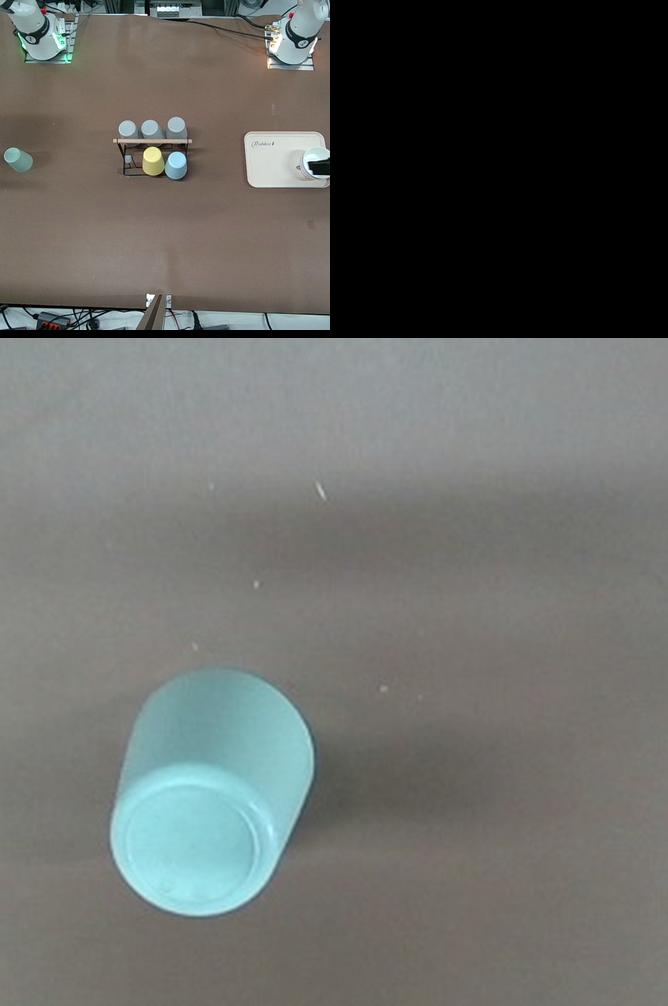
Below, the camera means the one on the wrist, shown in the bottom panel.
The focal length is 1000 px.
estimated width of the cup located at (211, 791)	6 cm.
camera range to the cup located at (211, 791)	32 cm.
